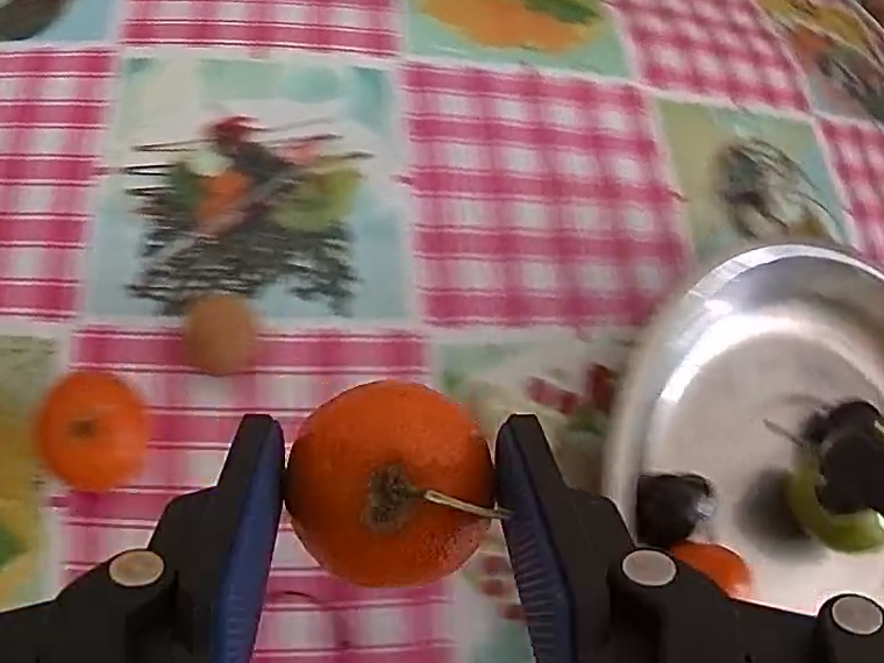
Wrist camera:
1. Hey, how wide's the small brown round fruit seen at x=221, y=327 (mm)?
About 24 mm.
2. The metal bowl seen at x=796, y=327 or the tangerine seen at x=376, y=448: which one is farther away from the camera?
The metal bowl.
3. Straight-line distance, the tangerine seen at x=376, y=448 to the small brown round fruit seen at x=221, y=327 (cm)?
About 12.2 cm.
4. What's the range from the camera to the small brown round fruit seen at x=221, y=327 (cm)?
About 22.1 cm.
